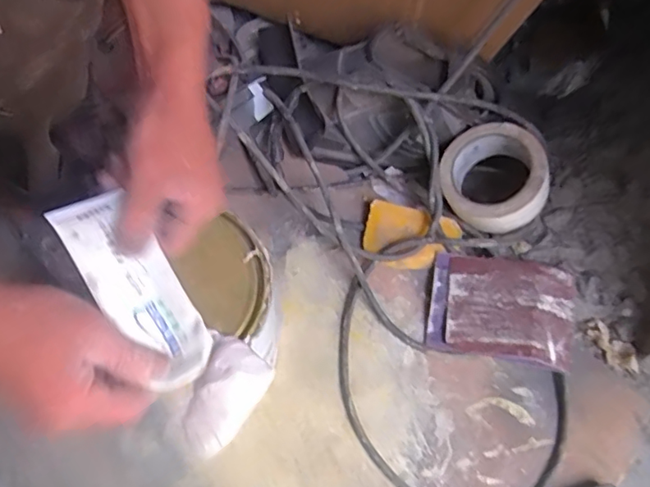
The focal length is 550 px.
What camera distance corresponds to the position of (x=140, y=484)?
498 millimetres

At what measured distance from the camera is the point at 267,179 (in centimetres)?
63.1

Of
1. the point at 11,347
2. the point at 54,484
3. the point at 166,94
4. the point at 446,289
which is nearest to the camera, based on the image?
the point at 11,347

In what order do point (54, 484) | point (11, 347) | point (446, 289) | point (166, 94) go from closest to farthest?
point (11, 347), point (166, 94), point (54, 484), point (446, 289)

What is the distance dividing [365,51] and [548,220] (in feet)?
0.89

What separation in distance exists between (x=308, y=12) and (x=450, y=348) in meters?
0.41

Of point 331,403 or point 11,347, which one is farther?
point 331,403

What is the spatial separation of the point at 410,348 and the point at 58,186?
1.334 feet

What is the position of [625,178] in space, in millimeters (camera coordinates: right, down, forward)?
(317, -69, 607)

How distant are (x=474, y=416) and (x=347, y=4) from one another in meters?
0.45

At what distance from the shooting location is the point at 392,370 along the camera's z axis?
0.56 metres

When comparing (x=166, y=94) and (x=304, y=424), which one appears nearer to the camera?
(x=166, y=94)

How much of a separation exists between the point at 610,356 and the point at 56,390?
1.735 ft

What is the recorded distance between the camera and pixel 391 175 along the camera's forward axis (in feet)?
2.11

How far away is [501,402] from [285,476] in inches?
8.65

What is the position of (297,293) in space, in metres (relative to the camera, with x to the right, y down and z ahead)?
(-0.029, 0.052, 0.579)

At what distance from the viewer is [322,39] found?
639mm

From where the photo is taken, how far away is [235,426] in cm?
37.0

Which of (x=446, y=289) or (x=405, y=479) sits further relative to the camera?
(x=446, y=289)

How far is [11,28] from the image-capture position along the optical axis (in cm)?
25.4

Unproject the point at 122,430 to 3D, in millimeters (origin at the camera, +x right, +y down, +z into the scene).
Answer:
(-193, 179, 513)

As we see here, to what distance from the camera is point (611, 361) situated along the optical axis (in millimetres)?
582

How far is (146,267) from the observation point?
1.111 ft
